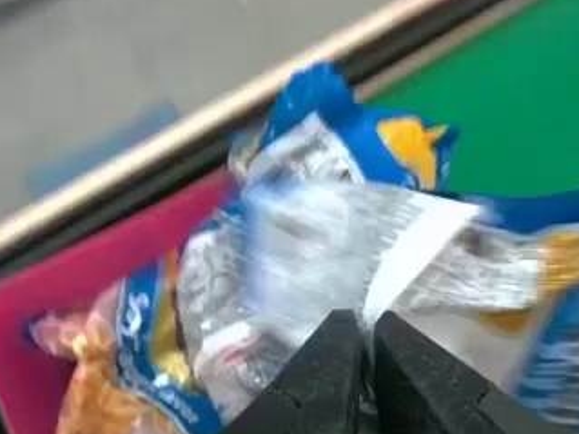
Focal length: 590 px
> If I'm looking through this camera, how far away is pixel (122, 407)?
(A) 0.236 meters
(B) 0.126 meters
(A)
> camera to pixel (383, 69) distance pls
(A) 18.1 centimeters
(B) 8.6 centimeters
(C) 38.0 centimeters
(C)
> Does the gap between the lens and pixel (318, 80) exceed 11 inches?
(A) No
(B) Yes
(A)
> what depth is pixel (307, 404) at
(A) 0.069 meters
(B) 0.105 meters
(A)
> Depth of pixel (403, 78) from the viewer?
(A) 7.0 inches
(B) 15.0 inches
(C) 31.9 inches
(B)
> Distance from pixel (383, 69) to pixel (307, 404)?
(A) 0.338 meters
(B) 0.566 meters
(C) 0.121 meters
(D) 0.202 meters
(A)
